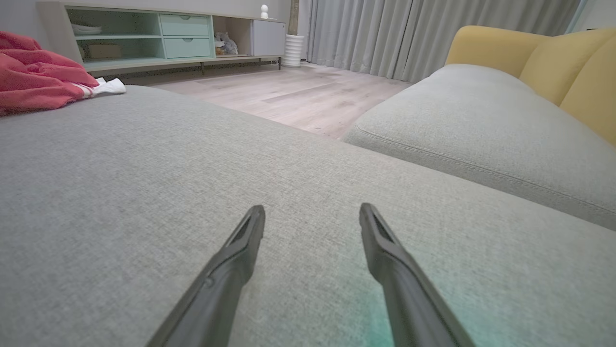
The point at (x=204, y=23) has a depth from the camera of 73.0 inches.
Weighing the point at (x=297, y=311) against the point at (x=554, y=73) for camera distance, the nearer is the point at (x=297, y=311).
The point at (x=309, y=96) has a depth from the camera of 75.5 inches.
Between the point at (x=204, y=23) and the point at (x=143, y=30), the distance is 17.7 inches.
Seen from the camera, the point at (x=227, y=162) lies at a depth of 7.2 inches.
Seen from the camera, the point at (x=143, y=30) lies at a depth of 66.6 inches.
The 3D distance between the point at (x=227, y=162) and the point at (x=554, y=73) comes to 68.0 inches.
